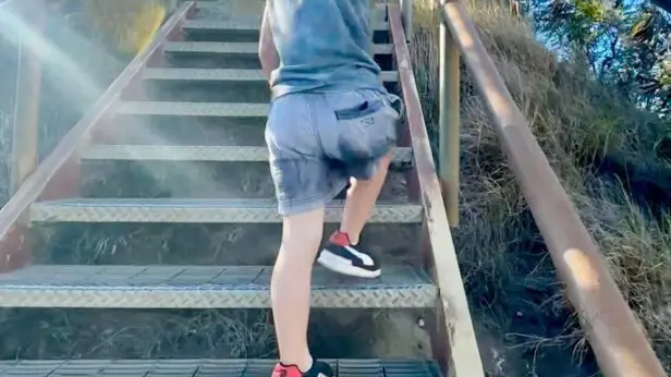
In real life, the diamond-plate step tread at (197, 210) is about 97 centimeters long.
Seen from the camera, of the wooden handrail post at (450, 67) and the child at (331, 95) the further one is the wooden handrail post.
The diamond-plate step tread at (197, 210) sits 225 centimeters from the camera.
